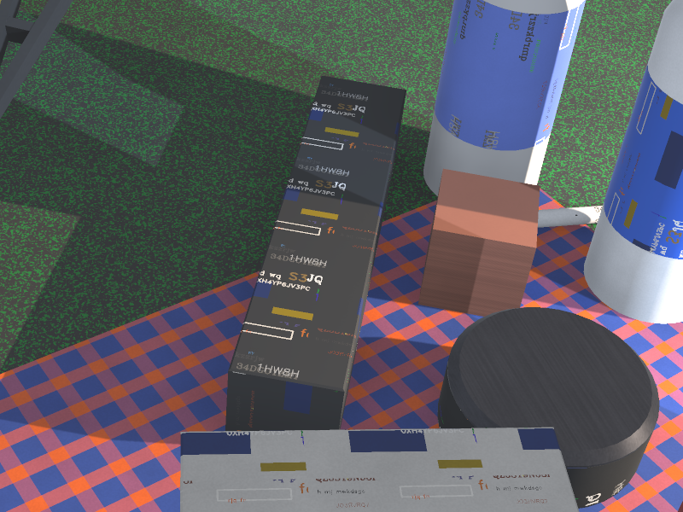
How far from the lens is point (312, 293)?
47.3 cm

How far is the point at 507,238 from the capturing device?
0.501 metres

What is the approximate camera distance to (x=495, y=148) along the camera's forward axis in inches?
22.02

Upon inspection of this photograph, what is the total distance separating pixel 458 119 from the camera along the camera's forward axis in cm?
55.8

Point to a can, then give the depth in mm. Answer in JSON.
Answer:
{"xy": [556, 391], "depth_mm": 449}

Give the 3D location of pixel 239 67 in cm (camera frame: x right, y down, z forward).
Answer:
(-5.9, -11.0, 66.9)

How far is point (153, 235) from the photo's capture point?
55.0cm

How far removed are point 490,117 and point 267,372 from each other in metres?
0.185

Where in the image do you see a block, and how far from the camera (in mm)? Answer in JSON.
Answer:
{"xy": [480, 244], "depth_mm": 502}

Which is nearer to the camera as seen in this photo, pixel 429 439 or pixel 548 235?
pixel 429 439

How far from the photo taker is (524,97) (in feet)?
1.774

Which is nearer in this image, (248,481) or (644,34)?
(248,481)

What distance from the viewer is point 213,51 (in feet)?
2.230

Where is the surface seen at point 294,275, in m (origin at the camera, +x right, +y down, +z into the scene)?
(-0.020, 0.008, 0.480)

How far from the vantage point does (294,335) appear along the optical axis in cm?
45.4

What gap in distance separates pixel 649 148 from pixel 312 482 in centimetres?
22.1

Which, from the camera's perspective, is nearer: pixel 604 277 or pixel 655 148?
pixel 655 148

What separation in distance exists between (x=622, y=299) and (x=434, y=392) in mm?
108

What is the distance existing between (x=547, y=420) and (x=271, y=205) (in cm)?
20.0
